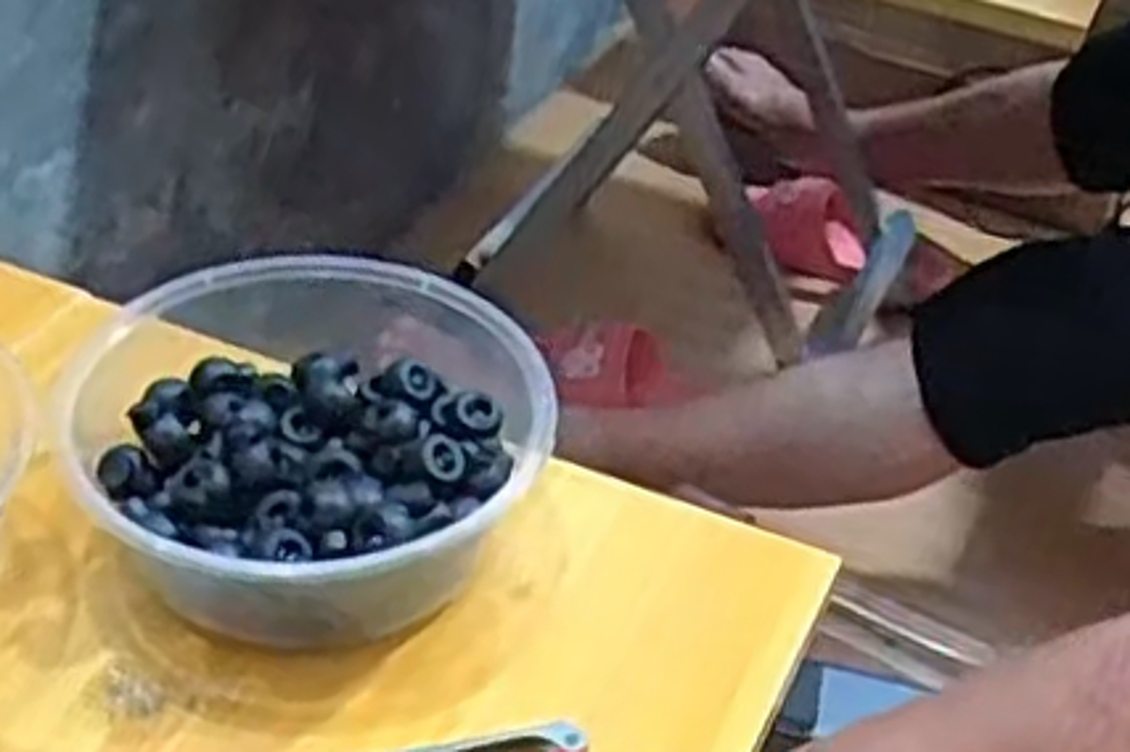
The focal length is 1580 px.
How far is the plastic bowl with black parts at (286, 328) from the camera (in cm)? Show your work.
Edge pixels: (59, 436), (555, 436)
Actual span: about 15.6 cm
Apparent span = 555 - 59 = 496 px
Depth = focal length * actual span / apparent span = 1580 * 15.6 / 496 = 49.7 cm
